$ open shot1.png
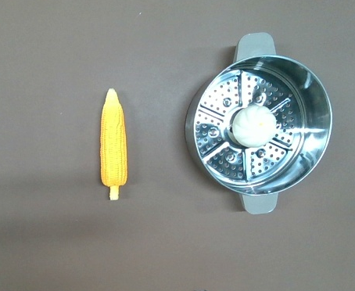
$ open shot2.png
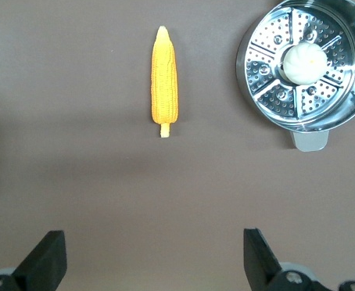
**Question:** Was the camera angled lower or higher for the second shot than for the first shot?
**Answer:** Lower.

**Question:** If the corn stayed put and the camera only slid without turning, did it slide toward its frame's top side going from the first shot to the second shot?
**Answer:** No.

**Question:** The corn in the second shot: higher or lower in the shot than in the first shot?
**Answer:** Higher.

